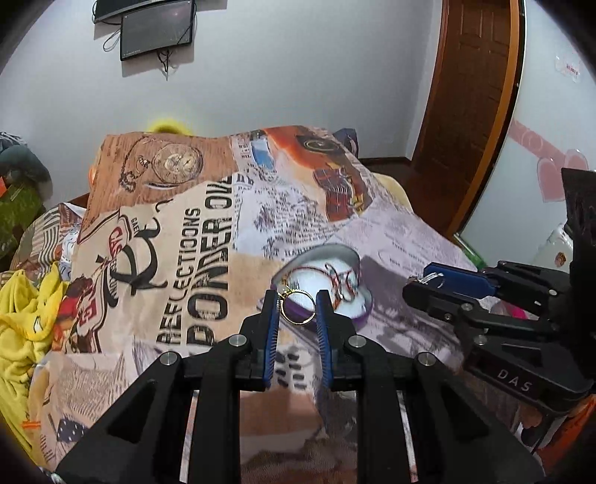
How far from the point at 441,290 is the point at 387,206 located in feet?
1.00

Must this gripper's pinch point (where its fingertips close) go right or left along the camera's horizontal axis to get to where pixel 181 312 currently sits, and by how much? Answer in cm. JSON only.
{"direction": "left", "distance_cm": 11.0}

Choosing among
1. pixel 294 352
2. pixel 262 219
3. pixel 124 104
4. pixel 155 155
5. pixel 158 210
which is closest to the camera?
pixel 294 352

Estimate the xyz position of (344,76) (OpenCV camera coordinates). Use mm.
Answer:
(313, -1112, 1246)

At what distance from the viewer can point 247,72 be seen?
1018 mm

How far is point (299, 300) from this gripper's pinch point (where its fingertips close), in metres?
0.08

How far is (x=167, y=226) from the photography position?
0.894 feet

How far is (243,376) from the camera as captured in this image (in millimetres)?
64

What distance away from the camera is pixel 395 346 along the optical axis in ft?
0.63

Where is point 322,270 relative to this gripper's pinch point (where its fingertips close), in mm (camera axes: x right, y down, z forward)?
(25, -2, 112)

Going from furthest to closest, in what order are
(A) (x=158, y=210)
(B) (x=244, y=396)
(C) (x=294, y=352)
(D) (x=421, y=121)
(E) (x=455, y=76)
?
1. (D) (x=421, y=121)
2. (E) (x=455, y=76)
3. (A) (x=158, y=210)
4. (C) (x=294, y=352)
5. (B) (x=244, y=396)

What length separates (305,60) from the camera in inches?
42.63

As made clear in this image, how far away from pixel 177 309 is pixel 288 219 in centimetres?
18.6

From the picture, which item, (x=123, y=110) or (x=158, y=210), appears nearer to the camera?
(x=158, y=210)

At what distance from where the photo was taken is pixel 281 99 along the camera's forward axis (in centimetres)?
122.2

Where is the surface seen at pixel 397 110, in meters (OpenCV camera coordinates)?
(0.849, -1.110, 1.608)

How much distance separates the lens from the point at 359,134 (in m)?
1.64

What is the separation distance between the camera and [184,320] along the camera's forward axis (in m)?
0.18

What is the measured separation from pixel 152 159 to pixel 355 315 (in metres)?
0.54

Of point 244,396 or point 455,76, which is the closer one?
point 244,396

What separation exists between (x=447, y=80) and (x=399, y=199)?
175.1 cm

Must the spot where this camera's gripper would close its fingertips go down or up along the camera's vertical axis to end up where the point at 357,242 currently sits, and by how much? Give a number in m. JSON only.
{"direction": "up", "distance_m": 0.032}

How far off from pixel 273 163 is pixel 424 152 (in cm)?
183.4

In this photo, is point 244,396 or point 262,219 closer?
point 244,396

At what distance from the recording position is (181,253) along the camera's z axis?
0.26 meters

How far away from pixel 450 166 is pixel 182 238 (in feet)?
6.67

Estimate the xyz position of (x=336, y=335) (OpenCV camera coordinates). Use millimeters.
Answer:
(15, 38, 85)
